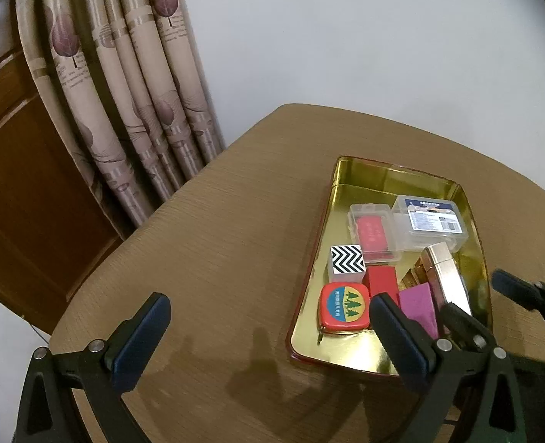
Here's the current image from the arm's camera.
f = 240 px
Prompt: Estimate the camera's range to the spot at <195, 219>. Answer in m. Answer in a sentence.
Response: The camera's distance to the spot at <195, 219> comes out to 0.317 meters.

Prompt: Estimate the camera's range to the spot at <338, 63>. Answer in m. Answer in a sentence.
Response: The camera's distance to the spot at <338, 63> comes out to 0.449 meters.

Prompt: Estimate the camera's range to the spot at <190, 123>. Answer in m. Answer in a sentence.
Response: The camera's distance to the spot at <190, 123> comes out to 0.700 meters.

